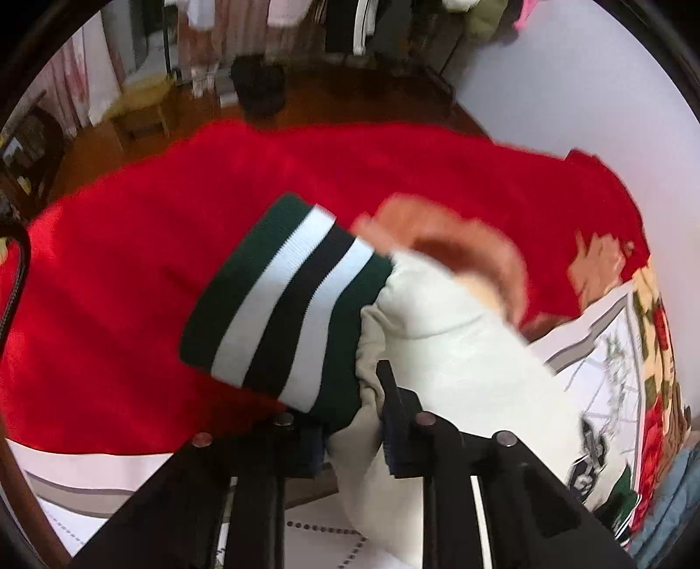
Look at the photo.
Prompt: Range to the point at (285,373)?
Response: 9.0 cm, roughly.

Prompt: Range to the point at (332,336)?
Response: 10.3 cm, roughly.

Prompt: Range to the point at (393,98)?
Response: 91.6 cm, roughly.

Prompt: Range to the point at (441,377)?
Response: 11.9 cm, roughly.

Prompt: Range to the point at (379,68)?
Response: 99.2 cm, roughly.

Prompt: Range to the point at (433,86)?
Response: 106.4 cm, roughly.

